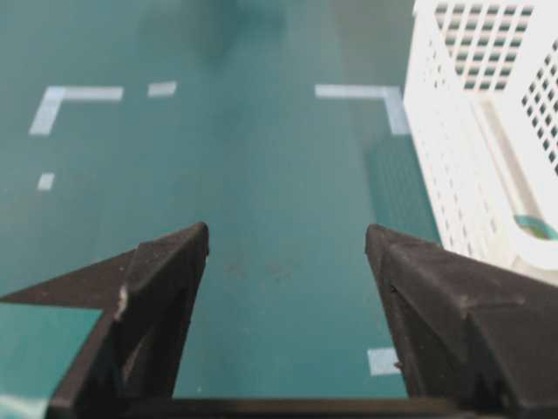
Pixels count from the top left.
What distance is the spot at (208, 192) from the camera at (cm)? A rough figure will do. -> about 47 cm
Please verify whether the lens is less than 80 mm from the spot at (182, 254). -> no
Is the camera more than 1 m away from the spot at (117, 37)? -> no
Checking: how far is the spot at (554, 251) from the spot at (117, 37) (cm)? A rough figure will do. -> about 49 cm
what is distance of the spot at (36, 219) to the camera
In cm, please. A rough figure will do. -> about 45 cm
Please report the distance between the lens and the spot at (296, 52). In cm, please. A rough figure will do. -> about 61 cm
